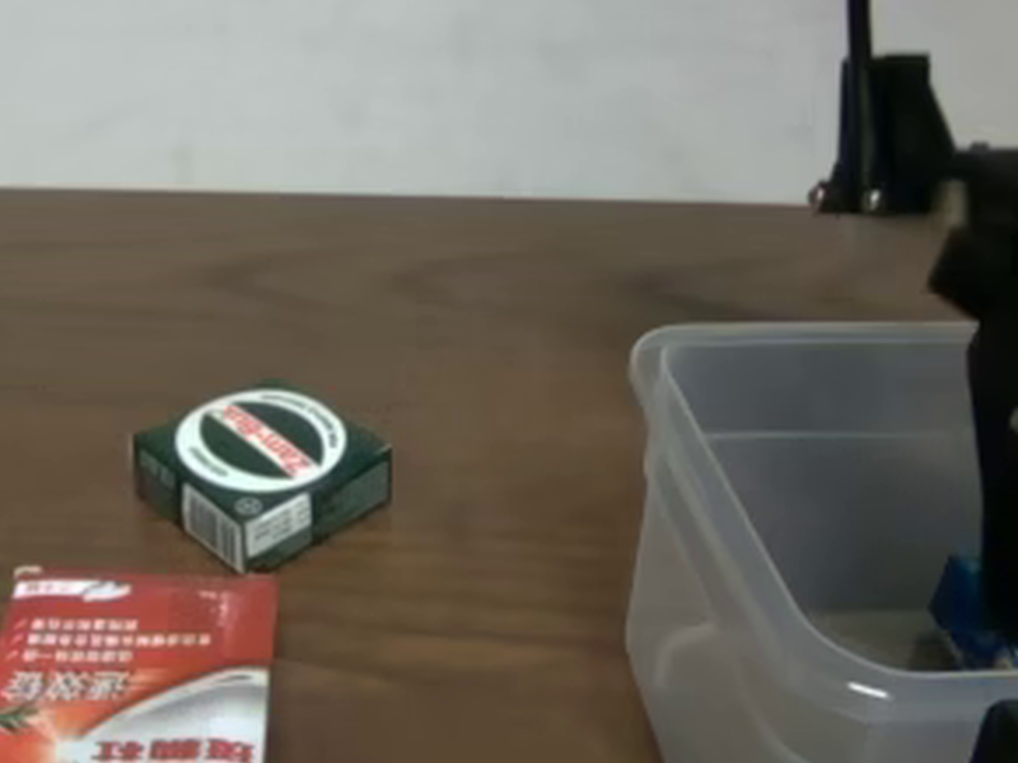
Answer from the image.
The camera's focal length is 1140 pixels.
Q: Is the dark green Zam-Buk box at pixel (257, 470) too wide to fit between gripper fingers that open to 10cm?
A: No
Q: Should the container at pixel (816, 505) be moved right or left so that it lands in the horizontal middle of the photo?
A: Left
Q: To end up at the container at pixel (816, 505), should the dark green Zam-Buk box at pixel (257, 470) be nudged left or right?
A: Right
